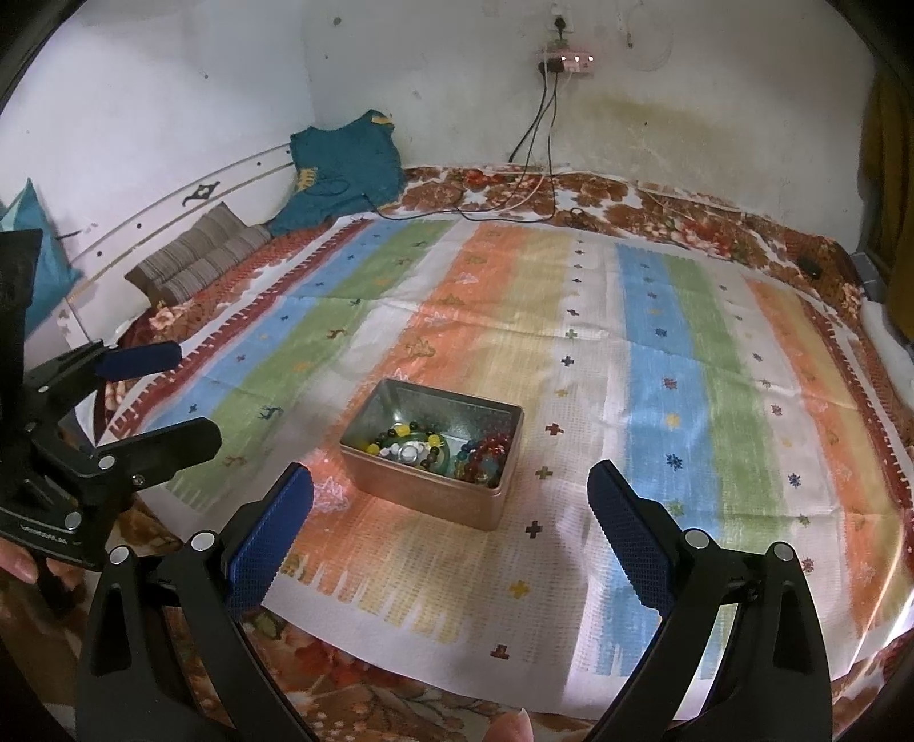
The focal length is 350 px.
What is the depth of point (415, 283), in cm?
59.4
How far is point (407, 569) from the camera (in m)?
0.250
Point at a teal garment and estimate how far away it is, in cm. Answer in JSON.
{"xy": [342, 166], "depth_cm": 96.9}
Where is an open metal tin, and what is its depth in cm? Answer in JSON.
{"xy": [365, 466], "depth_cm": 27.8}
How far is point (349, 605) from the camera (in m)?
0.220
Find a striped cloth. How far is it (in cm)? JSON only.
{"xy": [657, 354], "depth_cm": 42.3}
